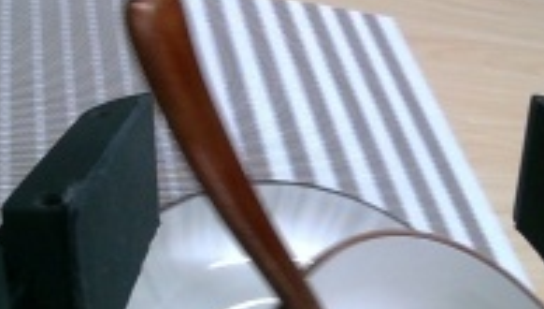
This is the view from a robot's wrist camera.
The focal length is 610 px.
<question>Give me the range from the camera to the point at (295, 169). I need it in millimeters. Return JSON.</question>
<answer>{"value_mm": 288}</answer>
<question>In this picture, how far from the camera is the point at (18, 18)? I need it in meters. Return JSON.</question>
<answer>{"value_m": 0.272}</answer>
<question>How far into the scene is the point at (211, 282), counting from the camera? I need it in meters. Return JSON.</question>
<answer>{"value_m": 0.221}</answer>
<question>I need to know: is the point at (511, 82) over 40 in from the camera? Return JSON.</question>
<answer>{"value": false}</answer>
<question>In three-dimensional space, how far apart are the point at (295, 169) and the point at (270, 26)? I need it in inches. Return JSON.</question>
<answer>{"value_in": 3.9}</answer>
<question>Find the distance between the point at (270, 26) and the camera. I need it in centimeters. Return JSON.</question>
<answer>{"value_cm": 34.5}</answer>
